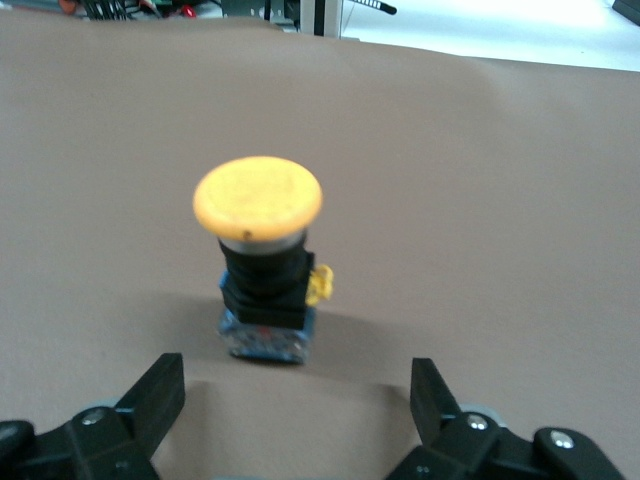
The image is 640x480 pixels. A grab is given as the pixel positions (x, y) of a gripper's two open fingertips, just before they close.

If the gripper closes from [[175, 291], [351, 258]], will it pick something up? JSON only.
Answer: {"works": true}

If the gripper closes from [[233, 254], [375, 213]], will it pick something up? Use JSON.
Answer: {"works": false, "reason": "finger_hits_object"}

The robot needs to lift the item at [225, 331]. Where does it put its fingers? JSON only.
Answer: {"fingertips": [[179, 290], [341, 242]]}

